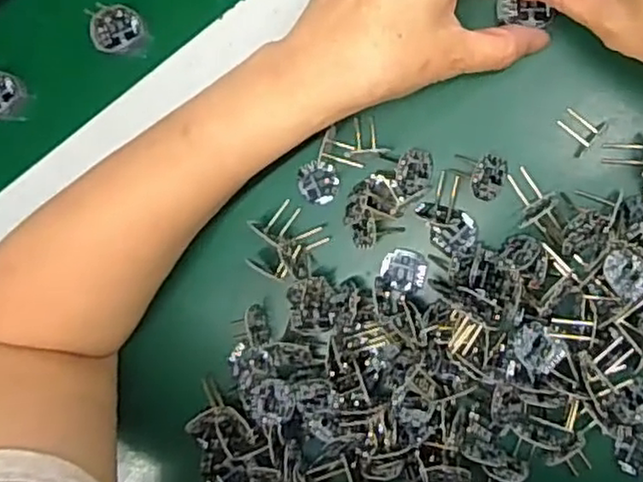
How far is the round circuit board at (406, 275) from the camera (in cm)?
36.5
